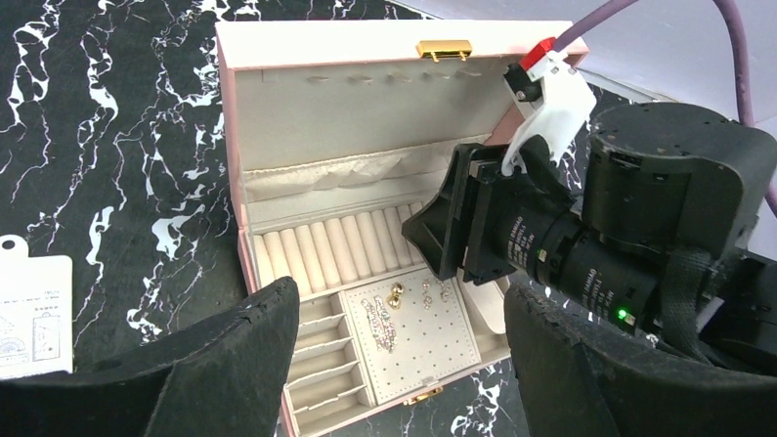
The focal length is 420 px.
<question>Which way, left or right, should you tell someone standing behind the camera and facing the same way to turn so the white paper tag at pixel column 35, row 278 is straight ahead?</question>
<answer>Left</answer>
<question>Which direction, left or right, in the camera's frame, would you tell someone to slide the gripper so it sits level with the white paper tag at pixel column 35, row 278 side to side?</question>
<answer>Left</answer>
